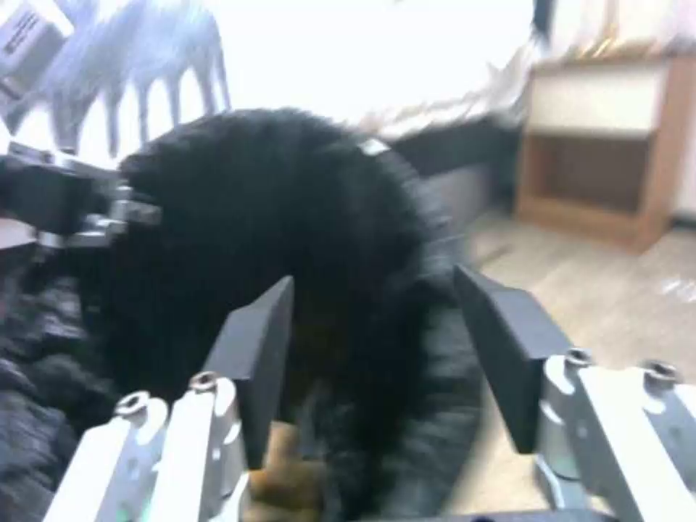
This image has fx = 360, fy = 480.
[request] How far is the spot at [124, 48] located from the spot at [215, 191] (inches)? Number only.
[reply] 17.2
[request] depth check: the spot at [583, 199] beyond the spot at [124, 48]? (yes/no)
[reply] Yes.
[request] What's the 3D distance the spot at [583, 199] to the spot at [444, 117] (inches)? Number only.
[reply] 26.2
